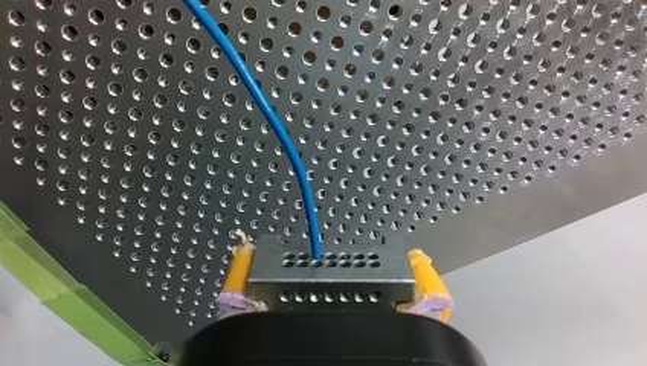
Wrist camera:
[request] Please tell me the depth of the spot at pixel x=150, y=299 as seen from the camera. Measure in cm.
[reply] 40.5
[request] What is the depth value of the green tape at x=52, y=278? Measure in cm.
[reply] 37.9
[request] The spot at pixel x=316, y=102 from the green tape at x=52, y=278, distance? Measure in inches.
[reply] 10.3
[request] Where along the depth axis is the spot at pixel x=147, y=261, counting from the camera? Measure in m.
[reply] 0.379
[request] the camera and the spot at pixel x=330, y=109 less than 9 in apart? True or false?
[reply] false
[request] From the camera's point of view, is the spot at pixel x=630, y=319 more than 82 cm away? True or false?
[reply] false
